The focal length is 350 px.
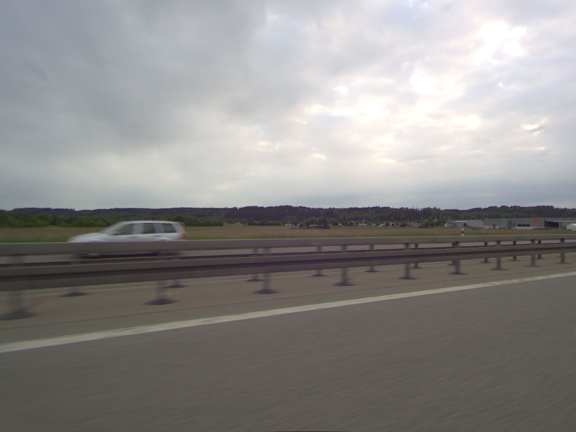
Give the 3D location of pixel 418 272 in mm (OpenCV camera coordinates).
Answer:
(3829, 1584, 10092)

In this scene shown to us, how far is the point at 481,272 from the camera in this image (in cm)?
961

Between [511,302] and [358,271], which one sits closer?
[511,302]

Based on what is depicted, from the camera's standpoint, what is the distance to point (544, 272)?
372 inches

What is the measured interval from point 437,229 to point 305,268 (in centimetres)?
2940

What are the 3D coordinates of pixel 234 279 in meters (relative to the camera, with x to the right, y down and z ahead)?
(-1.40, 1.62, 9.49)

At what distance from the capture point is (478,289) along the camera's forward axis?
23.4 ft

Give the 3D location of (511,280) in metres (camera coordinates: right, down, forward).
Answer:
(5.40, 1.51, 8.21)

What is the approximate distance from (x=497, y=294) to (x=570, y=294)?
153 centimetres

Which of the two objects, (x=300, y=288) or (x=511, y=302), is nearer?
(x=511, y=302)

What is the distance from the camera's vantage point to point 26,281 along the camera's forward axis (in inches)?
206

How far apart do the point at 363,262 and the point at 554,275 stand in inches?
219

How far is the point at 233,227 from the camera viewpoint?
16978 mm

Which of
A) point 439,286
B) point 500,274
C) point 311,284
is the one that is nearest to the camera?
point 439,286

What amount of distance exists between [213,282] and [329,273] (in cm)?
341

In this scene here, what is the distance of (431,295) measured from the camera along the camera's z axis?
21.5ft

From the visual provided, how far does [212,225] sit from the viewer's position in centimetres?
1686

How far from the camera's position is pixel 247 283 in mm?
8463

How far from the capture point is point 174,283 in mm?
8390

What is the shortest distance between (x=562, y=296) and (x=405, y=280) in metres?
3.05

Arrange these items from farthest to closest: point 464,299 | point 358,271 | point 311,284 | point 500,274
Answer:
point 358,271 → point 500,274 → point 311,284 → point 464,299

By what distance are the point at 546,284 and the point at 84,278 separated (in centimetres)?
925
